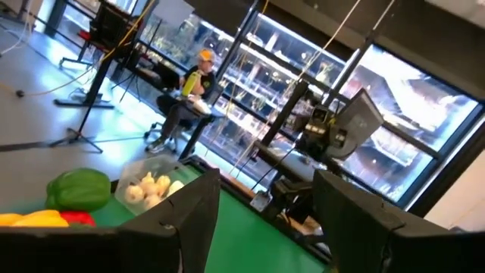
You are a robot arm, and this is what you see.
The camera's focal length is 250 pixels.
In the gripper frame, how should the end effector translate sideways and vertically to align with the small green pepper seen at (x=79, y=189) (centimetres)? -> left by 26.9 cm, down by 14.8 cm
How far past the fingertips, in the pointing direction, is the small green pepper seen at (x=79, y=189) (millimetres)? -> 233 mm
